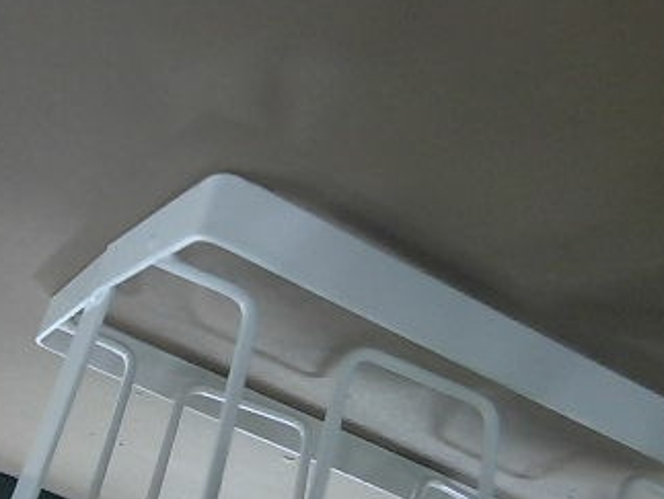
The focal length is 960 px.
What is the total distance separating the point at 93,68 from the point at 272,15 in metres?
0.040

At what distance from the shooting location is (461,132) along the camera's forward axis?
0.152 meters

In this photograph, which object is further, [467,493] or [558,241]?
[467,493]

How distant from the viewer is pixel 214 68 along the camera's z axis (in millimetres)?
153

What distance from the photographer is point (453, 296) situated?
0.655 ft

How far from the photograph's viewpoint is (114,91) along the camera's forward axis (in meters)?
0.167

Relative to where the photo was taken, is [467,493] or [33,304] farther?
[467,493]

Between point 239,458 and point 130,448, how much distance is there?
0.085 metres

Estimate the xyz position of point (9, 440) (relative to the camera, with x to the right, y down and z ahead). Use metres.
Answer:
(-0.199, 0.118, 0.568)

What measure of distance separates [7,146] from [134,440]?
0.925 ft

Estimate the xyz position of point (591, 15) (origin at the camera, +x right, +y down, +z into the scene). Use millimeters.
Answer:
(31, -29, 124)

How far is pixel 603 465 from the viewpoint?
28.5 cm

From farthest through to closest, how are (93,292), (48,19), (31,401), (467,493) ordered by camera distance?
(31,401) → (467,493) → (93,292) → (48,19)

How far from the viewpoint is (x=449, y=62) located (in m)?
0.138

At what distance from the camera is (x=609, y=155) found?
0.149m

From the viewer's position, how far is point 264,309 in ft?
0.796

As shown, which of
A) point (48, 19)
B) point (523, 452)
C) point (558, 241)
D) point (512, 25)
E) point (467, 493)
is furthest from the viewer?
point (467, 493)

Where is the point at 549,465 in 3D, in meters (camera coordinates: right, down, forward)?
(0.065, 0.066, 0.299)

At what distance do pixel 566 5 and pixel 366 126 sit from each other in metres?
0.043

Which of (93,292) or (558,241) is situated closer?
(558,241)

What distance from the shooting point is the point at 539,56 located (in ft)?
0.435

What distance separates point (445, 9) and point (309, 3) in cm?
1.8

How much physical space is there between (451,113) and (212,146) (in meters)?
0.048
